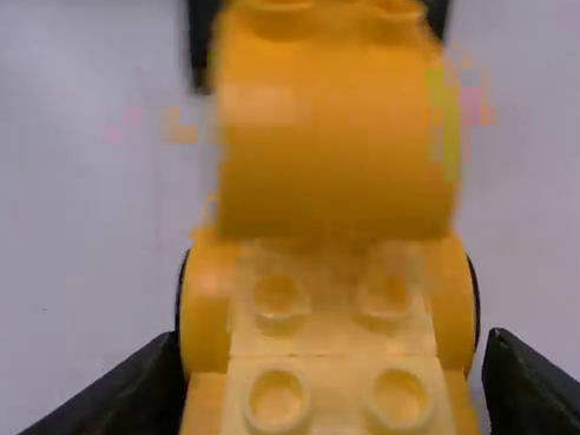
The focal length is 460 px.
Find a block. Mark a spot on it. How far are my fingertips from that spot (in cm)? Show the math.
Where the fingertips would meet: pixel (334, 356), depth ≈ 9.5 cm
Block: pixel (331, 410), depth ≈ 6.3 cm
Ahead = object depth - fingertip depth = 6.3 - 9.5 = -3.2 cm
Right of the fingertips ≈ -0.1 cm
Down from the fingertips ≈ -0.4 cm
Total distance = sqrt(ahead^2 + right^2 + down^2) = sqrt((-3.2)^2 + (-0.1)^2 + (-0.4)^2) = 3.2 cm
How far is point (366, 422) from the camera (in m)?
0.061
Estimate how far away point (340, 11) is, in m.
0.072
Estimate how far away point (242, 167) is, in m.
0.060
